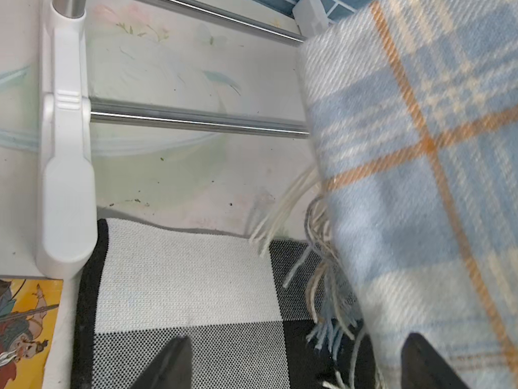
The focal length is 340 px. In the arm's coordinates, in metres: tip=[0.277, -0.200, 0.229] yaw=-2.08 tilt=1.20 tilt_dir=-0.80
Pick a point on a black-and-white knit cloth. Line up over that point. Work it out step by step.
Black-and-white knit cloth: pixel (166, 284)
Spot straight below the gripper: (114, 382)
Error right in the image ≈ 0.022 m
Error up in the image ≈ 0.064 m
Image right, in the arm's axes = (cos(yaw), sin(yaw)) = (cos(-2.08), sin(-2.08)) = (-0.487, -0.873)
Image up, in the arm's axes = (-sin(yaw), cos(yaw)) = (0.873, -0.487)
Move = error right × image right + error up × image up = 0.022 × (-0.487, -0.873) + 0.064 × (0.873, -0.487) = (0.045, -0.050) m
Goal = tip + move = (0.277, -0.200) + (0.045, -0.050) = (0.322, -0.250) m
Length of the move = √(0.045² + (-0.050)²) = 0.067 m
Lined up before moving (within 0.02 m)? 0.067 ≥ 0.02, so no
